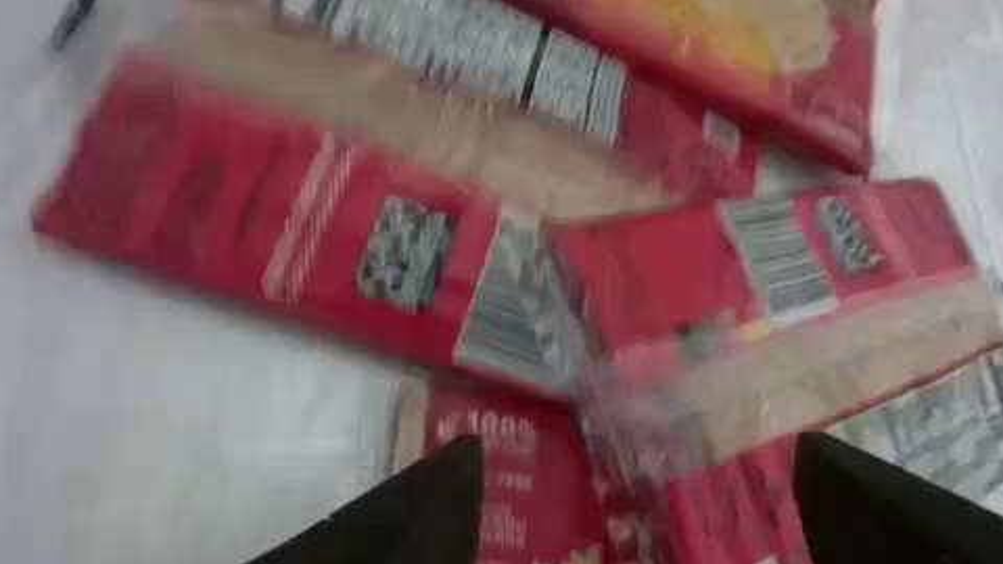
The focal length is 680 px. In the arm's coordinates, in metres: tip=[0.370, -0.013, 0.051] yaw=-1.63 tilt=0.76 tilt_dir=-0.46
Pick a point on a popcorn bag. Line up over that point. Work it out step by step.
Popcorn bag: pixel (751, 34)
Where the gripper would land: (552, 486)
Offset right in the picture ≈ 0.063 m
Offset up in the picture ≈ 0.142 m
Picture right, in the arm's axes = (cos(yaw), sin(yaw)) = (cos(-1.63), sin(-1.63)) = (-0.059, -0.998)
Picture up, in the arm's axes = (-sin(yaw), cos(yaw)) = (0.998, -0.059)
Move = offset right · picture right + offset up · picture up = 0.063 · (-0.059, -0.998) + 0.142 · (0.998, -0.059) = (0.138, -0.071) m
Goal = tip + move = (0.370, -0.013) + (0.138, -0.071) = (0.508, -0.084) m
Distance to move = √(0.138² + (-0.071)²) = 0.155 m
Already lined up (within 0.02 m)? 0.155 ≥ 0.02, so no
